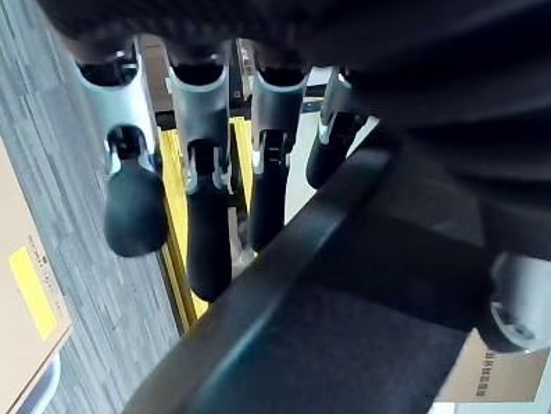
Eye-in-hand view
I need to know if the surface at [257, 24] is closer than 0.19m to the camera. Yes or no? Yes
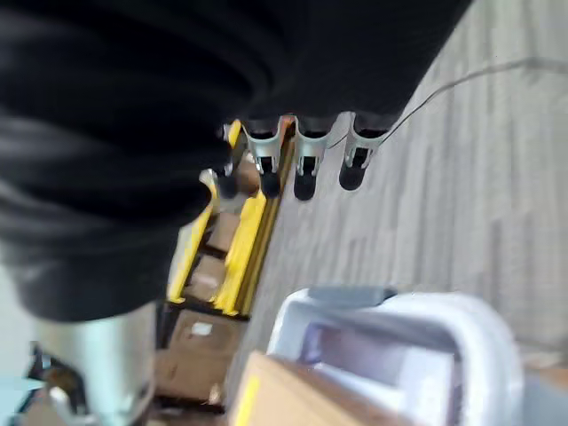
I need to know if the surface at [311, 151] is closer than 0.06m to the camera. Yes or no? No
